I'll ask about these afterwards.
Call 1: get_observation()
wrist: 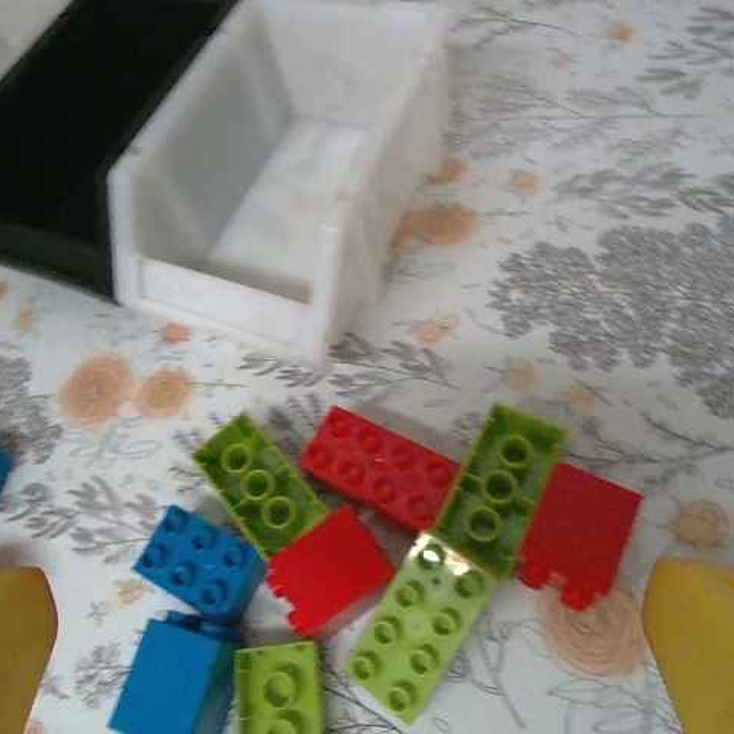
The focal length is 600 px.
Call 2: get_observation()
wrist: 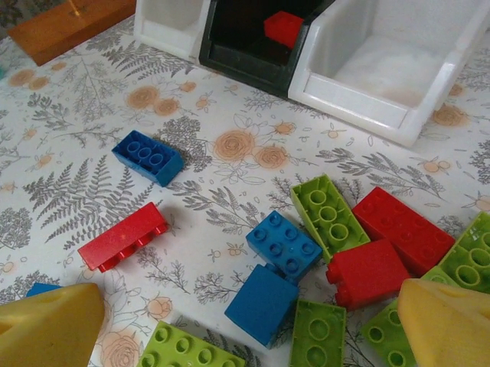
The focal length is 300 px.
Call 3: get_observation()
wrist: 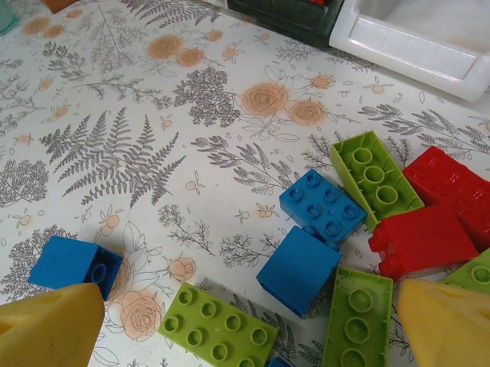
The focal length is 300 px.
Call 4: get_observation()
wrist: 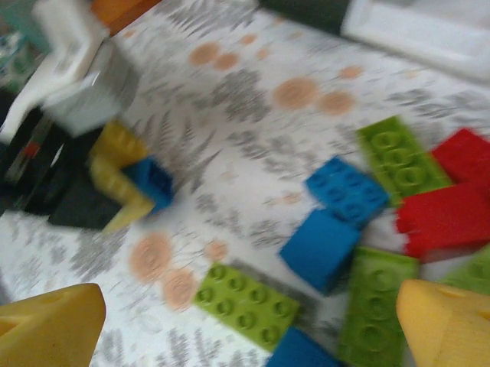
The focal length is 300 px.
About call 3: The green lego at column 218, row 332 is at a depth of 16.4 centimetres.
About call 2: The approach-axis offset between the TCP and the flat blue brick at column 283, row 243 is 10.8 centimetres.
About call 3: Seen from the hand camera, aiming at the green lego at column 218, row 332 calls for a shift down.
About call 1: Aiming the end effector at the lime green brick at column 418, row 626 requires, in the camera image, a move down.
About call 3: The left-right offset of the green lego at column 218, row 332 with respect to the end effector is 1.7 centimetres to the left.
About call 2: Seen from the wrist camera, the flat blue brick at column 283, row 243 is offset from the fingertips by 2.6 centimetres to the right.
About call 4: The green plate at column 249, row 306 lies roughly 9.3 centimetres from the fingertips.
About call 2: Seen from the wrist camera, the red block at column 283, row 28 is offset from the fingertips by 4.7 centimetres to the right.
